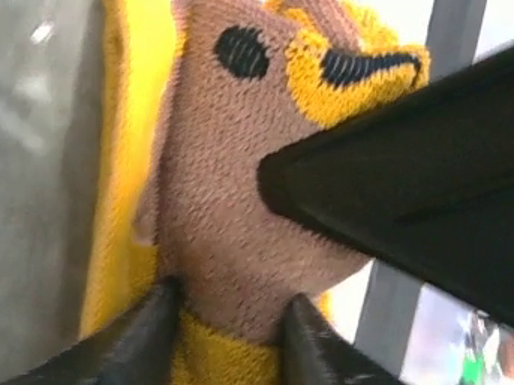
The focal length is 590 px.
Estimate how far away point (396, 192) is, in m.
0.124
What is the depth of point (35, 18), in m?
0.109
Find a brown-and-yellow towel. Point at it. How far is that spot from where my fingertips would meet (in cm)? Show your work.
Where the fingertips would meet: at (224, 298), depth: about 14.9 cm
Brown-and-yellow towel: at (222, 75), depth: about 12.8 cm
Forward = object depth - fingertip depth = 12.8 - 14.9 = -2.1 cm
Right of the fingertips: about 0.0 cm
Down from the fingertips: about -5.1 cm
Total distance = sqrt(forward^2 + right^2 + down^2) = sqrt((-2.1)^2 + 0.0^2 + (-5.1)^2) = 5.5 cm
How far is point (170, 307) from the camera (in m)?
0.132
